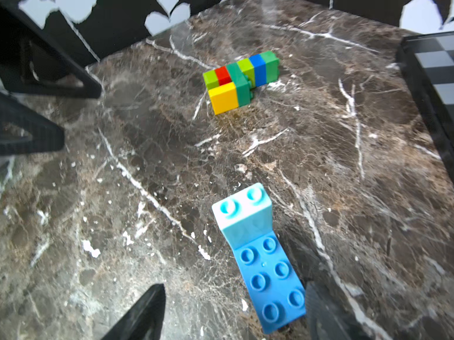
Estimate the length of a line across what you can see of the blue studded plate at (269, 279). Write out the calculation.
Physical size ≈ 3.0 cm
Opposite edges: (248, 291), (294, 272)
Size in pixels = √((294 - 248)² + (291 - 272)²) = 50 px
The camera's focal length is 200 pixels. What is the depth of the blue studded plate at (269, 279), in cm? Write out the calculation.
Depth = focal length · physical size / size in pixels = 200 · 3.0 / 50 = 12.0 cm
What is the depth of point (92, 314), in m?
0.19
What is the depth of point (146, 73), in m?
0.42
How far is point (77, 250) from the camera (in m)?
0.23
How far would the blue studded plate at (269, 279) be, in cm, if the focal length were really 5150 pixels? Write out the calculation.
Depth = focal length · physical size / size in pixels = 5150 · 3.0 / 50 = 309.0 cm
